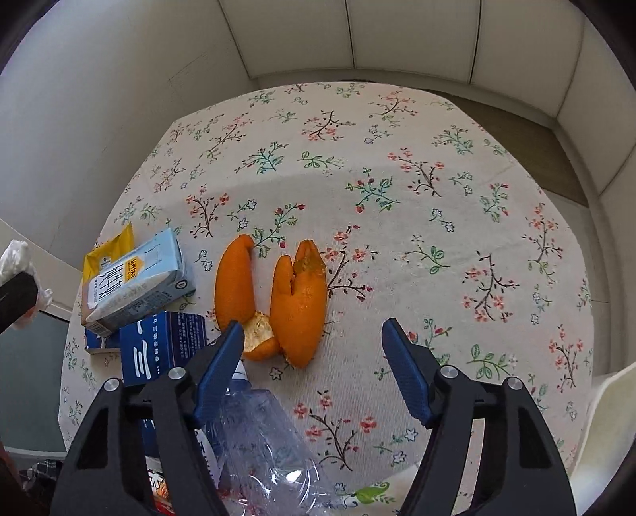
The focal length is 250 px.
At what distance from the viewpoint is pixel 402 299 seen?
0.516ft

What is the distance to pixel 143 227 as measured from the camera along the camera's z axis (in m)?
0.229

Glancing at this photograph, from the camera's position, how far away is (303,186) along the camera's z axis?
0.662ft

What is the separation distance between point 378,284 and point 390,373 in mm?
61

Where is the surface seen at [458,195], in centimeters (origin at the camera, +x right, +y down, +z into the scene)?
(12.6, -5.8, 17.9)

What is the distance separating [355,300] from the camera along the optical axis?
0.536 ft

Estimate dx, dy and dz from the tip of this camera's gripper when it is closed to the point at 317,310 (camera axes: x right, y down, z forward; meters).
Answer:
(0.002, -0.007, 0.018)

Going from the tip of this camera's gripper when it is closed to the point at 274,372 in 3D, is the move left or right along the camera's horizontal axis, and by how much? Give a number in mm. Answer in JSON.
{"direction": "left", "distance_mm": 27}

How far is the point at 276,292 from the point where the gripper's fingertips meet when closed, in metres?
0.039

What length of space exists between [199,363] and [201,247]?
148 millimetres

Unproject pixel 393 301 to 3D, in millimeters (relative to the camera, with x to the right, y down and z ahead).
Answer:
(54, 26, 158)

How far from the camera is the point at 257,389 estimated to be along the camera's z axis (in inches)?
5.85

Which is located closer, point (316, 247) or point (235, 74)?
point (316, 247)

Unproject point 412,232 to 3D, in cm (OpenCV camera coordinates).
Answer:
(7.5, -2.2, 17.4)

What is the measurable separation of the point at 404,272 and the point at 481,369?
0.091 m

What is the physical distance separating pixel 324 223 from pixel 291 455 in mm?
174

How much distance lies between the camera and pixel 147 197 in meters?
0.253

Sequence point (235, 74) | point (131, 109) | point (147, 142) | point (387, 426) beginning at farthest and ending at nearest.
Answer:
1. point (235, 74)
2. point (147, 142)
3. point (131, 109)
4. point (387, 426)

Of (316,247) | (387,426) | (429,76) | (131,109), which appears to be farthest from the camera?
(429,76)

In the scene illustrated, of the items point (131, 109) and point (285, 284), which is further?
point (131, 109)

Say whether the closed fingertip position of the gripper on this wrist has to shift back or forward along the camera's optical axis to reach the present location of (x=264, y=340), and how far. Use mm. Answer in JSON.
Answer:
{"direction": "forward", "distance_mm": 24}

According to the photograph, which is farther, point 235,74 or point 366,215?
point 235,74

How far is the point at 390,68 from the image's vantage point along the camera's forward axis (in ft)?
1.950

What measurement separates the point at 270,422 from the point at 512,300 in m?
0.197

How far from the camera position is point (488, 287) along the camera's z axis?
5.78 inches

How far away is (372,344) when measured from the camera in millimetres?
150

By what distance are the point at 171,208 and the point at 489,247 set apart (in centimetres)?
30.5
